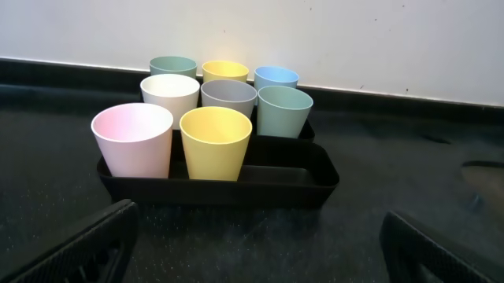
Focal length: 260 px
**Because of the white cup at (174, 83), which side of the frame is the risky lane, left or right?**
left

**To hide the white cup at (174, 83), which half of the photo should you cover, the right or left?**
left

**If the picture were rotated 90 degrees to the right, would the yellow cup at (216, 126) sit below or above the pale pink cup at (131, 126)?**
below

